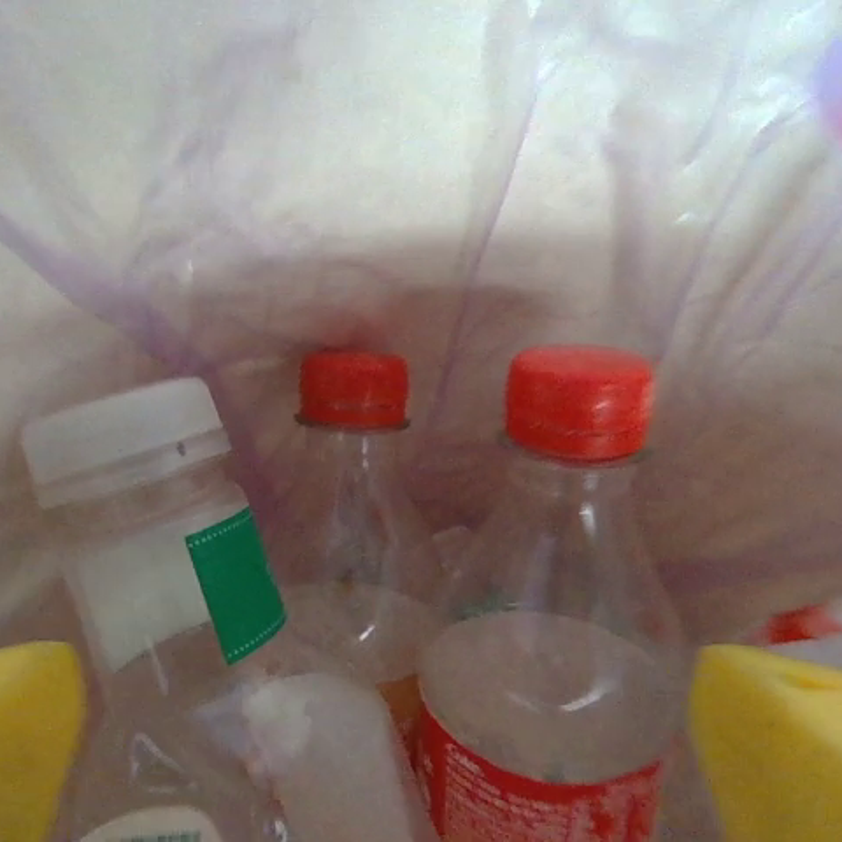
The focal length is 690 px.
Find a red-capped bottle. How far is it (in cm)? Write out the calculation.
Pixel: (553, 692)
Endpoints: (453, 592), (665, 597)
Size in pixels = √((665 − 453)² + (597 − 592)²) = 212 px
Real size ≈ 5.0 cm
Depth = focal length × real size ÷ size in pixels = 690 × 5.0 ÷ 212 = 16.3 cm
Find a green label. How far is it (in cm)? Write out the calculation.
Pixel: (228, 556)
Endpoints: (217, 524), (259, 647)
Size in pixels = √((259 − 217)² + (647 − 524)²) = 130 px
Real size ≈ 2.8 cm
Depth = focal length × real size ÷ size in pixels = 690 × 2.8 ÷ 130 = 14.9 cm
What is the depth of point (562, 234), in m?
0.157
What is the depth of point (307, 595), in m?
0.192
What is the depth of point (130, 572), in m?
0.143
